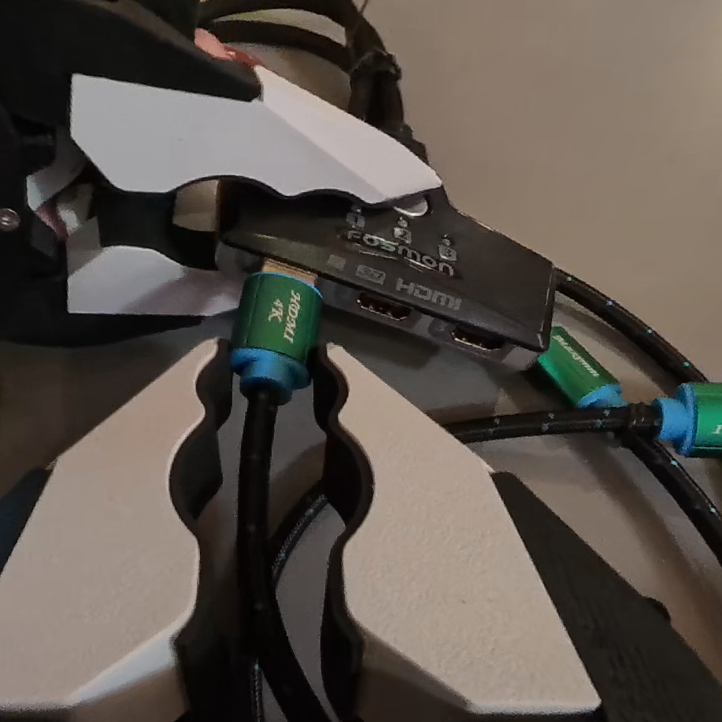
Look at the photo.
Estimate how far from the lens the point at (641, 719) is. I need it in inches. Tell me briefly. It's 2.6 inches away.
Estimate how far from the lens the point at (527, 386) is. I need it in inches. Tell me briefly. 7.9 inches.
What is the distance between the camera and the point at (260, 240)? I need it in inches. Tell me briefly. Depth: 6.2 inches.
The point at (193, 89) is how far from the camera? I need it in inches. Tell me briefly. That's 5.3 inches.
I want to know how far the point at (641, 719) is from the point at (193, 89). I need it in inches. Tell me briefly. Somewhere around 5.2 inches.
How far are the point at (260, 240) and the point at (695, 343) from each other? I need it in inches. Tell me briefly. Straight line: 5.6 inches.
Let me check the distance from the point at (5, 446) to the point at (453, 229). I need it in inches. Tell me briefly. Around 5.6 inches, point to point.
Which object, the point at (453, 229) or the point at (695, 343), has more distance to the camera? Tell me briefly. The point at (695, 343) is the farther one.
